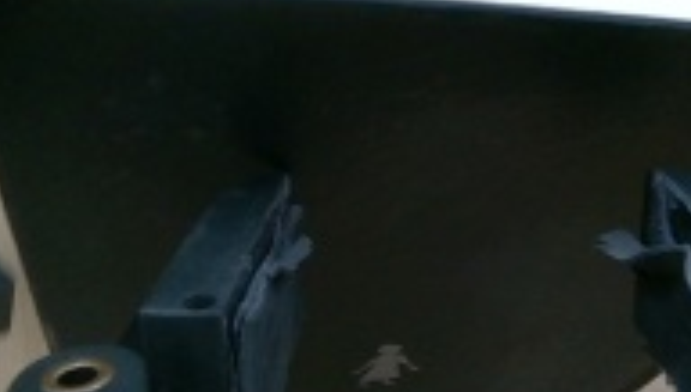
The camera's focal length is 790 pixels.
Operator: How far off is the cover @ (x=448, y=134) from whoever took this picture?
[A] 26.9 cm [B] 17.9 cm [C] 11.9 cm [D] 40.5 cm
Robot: [C]
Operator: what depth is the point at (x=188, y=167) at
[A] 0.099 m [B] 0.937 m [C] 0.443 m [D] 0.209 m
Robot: [A]
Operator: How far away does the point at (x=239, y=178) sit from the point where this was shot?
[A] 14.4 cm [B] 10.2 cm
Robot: [B]
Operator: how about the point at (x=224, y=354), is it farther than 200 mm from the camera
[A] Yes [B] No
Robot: [B]
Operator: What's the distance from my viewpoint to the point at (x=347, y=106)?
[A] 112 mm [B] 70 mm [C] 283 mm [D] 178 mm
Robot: [A]
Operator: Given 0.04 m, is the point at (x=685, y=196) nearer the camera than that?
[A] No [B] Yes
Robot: [A]
